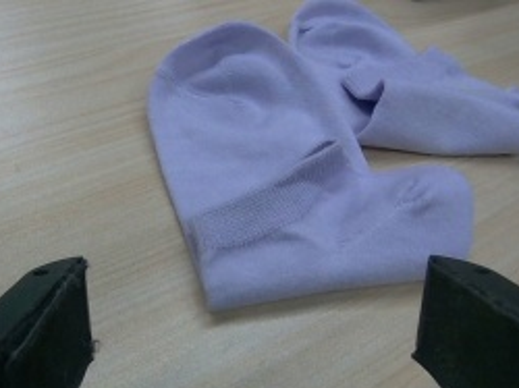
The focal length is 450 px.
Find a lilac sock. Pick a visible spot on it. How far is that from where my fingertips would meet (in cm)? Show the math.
Where the fingertips would meet: at (258, 279), depth ~ 11.4 cm
Lilac sock: at (416, 108), depth ~ 19.7 cm
Forward = object depth - fingertip depth = 19.7 - 11.4 = 8.3 cm
Right of the fingertips ~ 7.6 cm
Down from the fingertips ~ -6.9 cm
Straight-line distance = sqrt(forward**2 + right**2 + down**2) = sqrt(8.3**2 + 7.6**2 + (-6.9)**2) = 13.2 cm
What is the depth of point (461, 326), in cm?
8.3
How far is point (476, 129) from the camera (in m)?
0.204
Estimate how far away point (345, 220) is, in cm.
16.4
